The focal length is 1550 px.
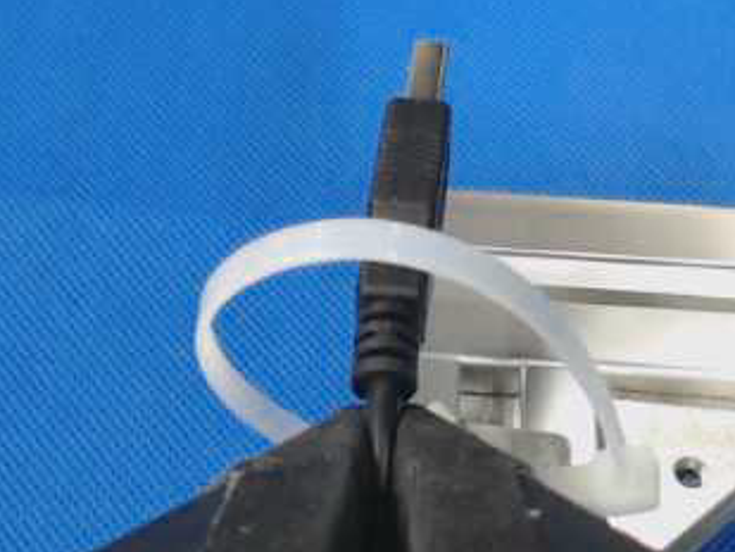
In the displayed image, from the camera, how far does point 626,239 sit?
214mm

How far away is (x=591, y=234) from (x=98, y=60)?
10.0cm

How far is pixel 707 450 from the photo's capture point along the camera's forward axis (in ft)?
0.658

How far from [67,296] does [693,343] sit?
9.8cm

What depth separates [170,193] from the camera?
255mm

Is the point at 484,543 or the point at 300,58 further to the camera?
the point at 300,58

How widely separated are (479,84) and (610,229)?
61mm

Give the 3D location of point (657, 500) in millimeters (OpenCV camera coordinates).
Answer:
(35, 27, 186)

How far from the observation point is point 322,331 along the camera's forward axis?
0.239 meters

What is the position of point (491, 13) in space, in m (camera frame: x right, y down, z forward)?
(0.022, -0.046, 0.278)

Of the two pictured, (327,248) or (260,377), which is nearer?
(327,248)

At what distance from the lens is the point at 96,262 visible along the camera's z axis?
24.7 cm

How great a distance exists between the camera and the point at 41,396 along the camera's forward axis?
23.3 cm

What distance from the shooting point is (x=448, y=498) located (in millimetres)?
114

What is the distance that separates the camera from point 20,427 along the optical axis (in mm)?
230

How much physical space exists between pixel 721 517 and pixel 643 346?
0.99 inches

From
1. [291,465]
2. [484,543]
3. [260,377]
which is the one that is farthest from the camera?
[260,377]

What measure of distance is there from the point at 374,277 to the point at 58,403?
0.088 meters

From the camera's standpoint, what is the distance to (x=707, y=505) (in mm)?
196

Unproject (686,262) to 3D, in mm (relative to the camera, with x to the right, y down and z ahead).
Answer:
(44, -2, 212)

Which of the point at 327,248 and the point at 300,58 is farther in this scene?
the point at 300,58

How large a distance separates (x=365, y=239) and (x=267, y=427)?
1.32 inches

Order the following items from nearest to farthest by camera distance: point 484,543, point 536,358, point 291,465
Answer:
1. point 484,543
2. point 291,465
3. point 536,358
